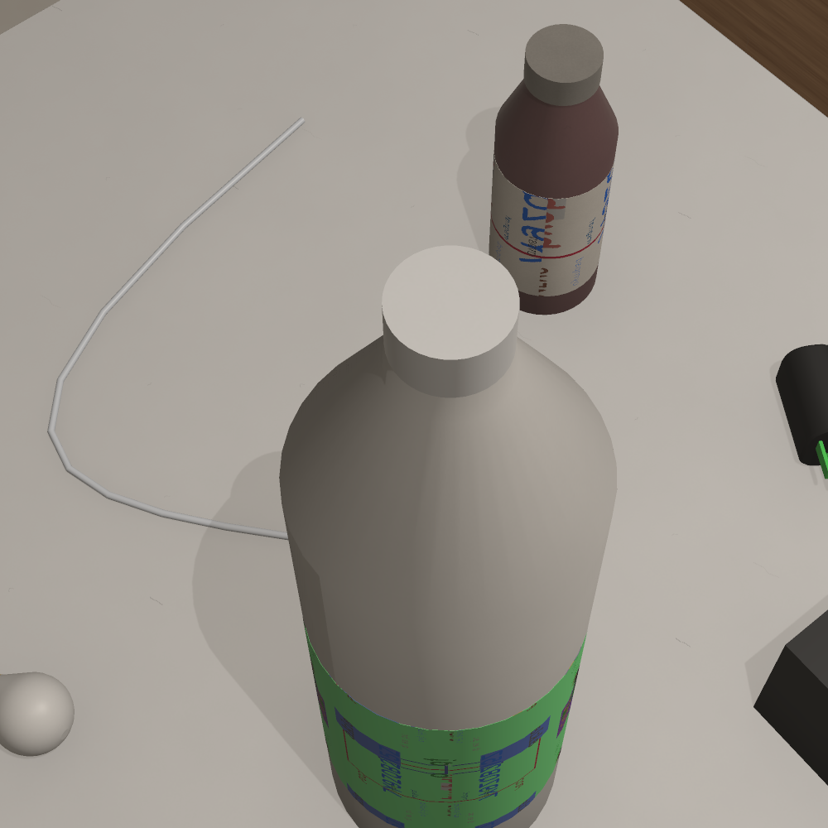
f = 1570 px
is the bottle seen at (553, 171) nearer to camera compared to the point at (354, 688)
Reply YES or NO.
NO
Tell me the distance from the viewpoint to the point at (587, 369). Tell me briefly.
I'd estimate 697 millimetres.
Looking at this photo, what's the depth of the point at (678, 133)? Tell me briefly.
The depth is 764 millimetres.
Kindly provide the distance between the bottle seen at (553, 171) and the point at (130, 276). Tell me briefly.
Best guess: 214 millimetres.
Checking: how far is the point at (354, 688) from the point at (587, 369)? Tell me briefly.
approx 282 millimetres
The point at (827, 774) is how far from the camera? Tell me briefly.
I'd say 597 millimetres.
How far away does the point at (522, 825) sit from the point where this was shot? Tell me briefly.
The camera is 580 millimetres from the point at (522, 825).
